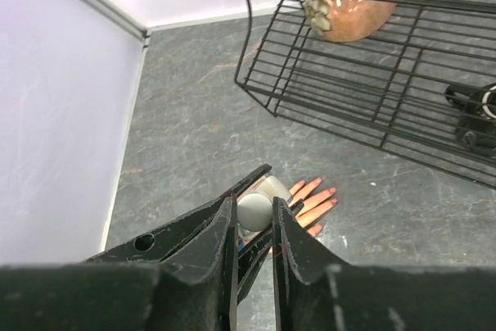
1. If the gripper must move toward the brown jar seen at (352, 2), should it shift right or left in this view?
Right.
2. The black pot seen at (491, 113) sits toward which compass direction, west or east, if this photo was taken with the camera level and looking south?
West.
